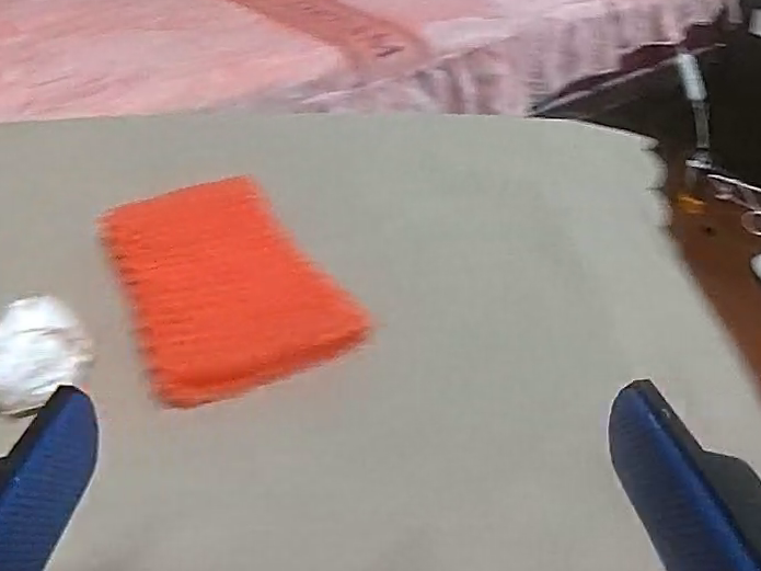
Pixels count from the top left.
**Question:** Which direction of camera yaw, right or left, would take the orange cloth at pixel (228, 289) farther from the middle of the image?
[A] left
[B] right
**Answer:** [B] right

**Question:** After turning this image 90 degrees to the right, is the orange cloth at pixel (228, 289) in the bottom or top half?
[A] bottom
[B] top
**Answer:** [B] top

